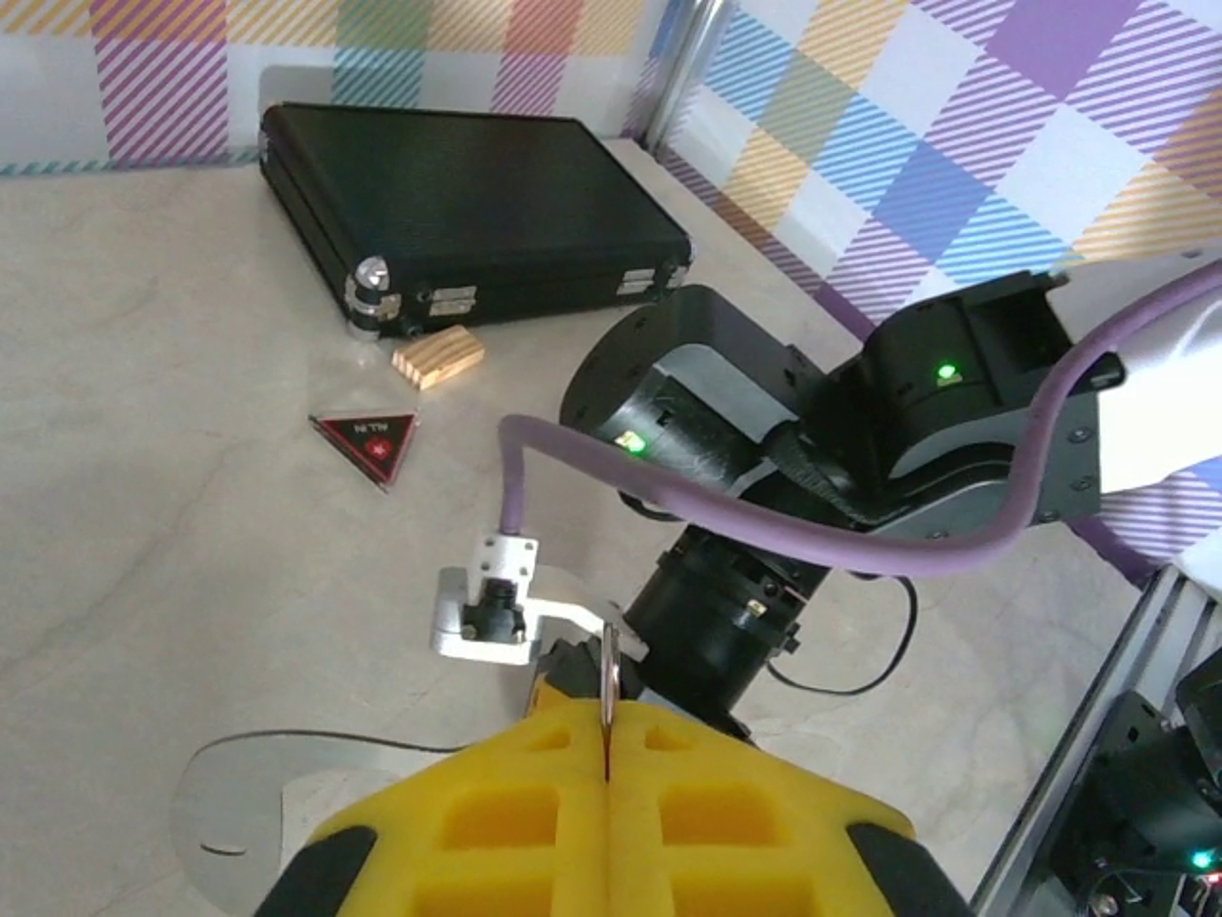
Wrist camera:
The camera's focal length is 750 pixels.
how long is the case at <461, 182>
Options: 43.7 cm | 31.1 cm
31.1 cm
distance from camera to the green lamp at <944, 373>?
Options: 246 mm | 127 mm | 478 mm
246 mm
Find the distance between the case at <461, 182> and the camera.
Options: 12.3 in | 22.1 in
22.1 in
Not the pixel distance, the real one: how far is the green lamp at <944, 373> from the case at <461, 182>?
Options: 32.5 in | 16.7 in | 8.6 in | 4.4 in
16.7 in
